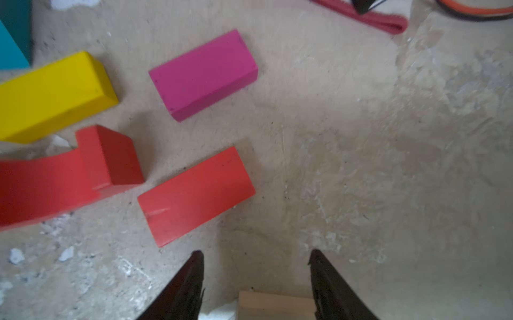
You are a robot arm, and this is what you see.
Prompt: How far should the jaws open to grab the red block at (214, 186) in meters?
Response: 0.029 m

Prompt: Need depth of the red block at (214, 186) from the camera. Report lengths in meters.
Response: 0.104 m

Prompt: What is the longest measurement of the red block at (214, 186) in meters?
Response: 0.059 m

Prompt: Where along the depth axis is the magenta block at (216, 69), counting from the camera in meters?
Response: 0.111 m

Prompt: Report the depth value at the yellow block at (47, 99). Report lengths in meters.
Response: 0.101 m

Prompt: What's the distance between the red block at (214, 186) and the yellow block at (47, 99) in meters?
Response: 0.104 m

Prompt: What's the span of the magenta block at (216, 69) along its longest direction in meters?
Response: 0.060 m

